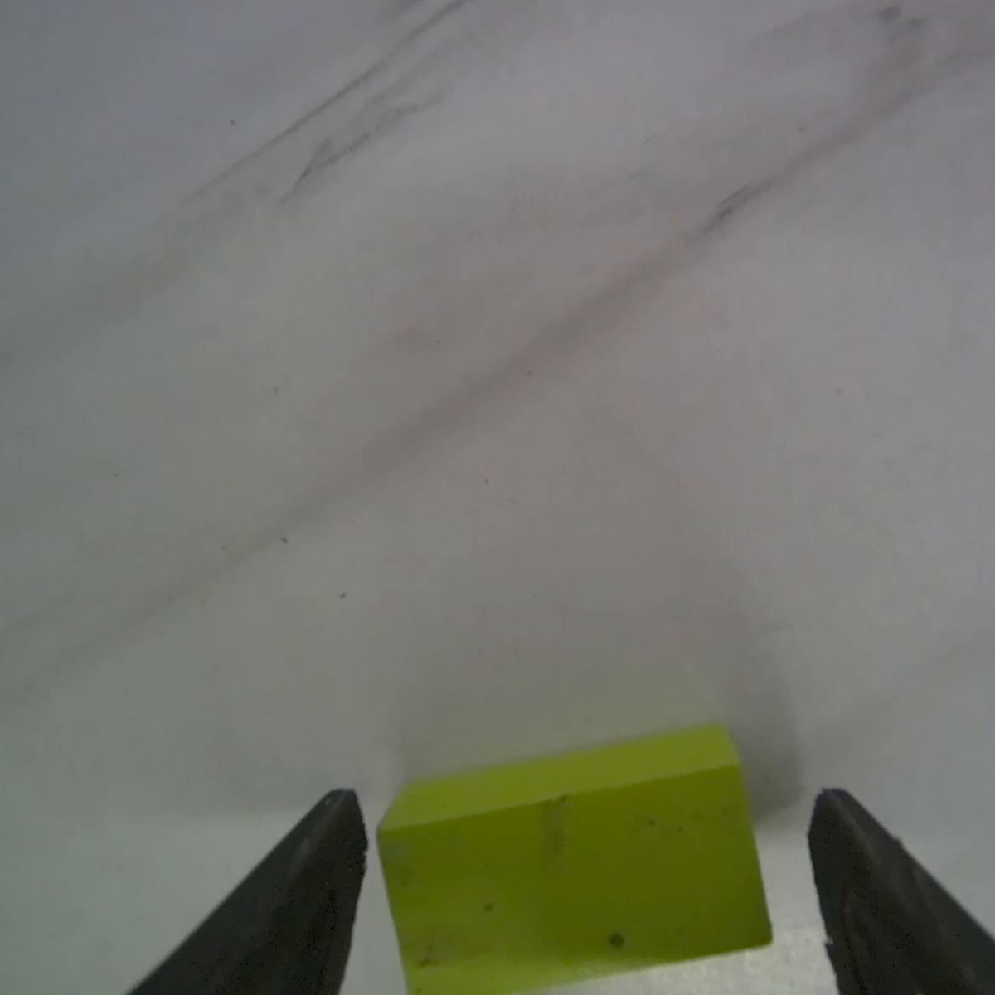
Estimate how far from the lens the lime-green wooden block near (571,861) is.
8.6 centimetres

